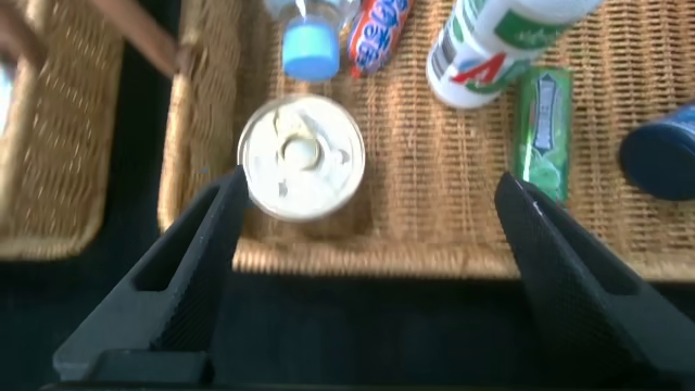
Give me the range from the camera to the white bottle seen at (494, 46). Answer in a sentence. From the viewpoint of this photo, the white bottle seen at (494, 46) is 15.9 centimeters away.
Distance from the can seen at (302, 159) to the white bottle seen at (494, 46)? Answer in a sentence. The vector from the white bottle seen at (494, 46) to the can seen at (302, 159) has a length of 10.4 centimeters.
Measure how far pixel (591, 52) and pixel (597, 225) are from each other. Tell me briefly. The distance from pixel (591, 52) to pixel (597, 225) is 11.8 centimeters.
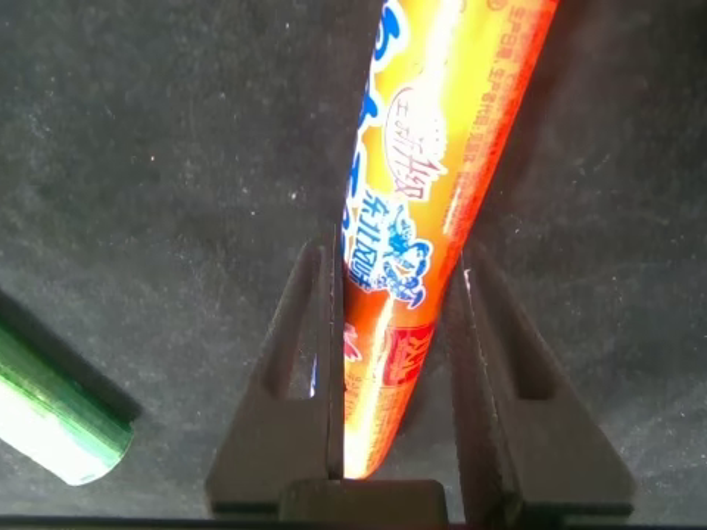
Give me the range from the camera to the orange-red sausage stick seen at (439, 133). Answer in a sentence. From the viewpoint of this photo, the orange-red sausage stick seen at (439, 133) is 8.3 centimeters away.
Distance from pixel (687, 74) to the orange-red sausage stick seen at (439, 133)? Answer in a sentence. The vector from the orange-red sausage stick seen at (439, 133) to pixel (687, 74) has a length of 5.5 centimeters.
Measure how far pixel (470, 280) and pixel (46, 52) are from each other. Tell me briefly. The distance from pixel (470, 280) to pixel (46, 52) is 10.3 centimeters.
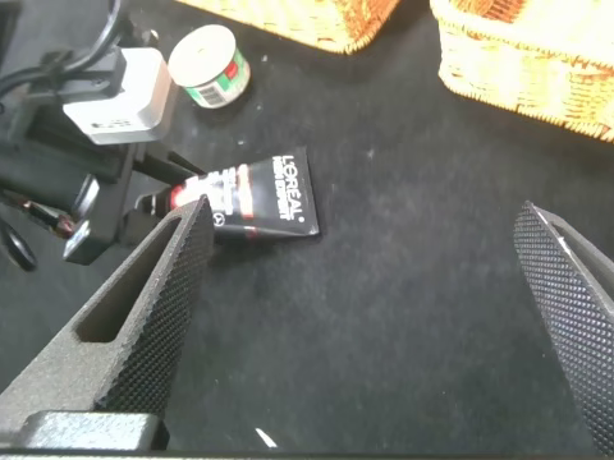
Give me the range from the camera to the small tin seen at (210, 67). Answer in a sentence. From the viewpoint of this photo, the small tin seen at (210, 67) is 36.6 centimeters away.
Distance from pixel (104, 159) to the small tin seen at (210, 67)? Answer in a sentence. The vector from the small tin seen at (210, 67) to pixel (104, 159) has a length of 15.4 centimeters.
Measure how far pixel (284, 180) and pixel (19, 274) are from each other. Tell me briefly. The distance from pixel (284, 180) to pixel (19, 274) is 28.3 centimeters.
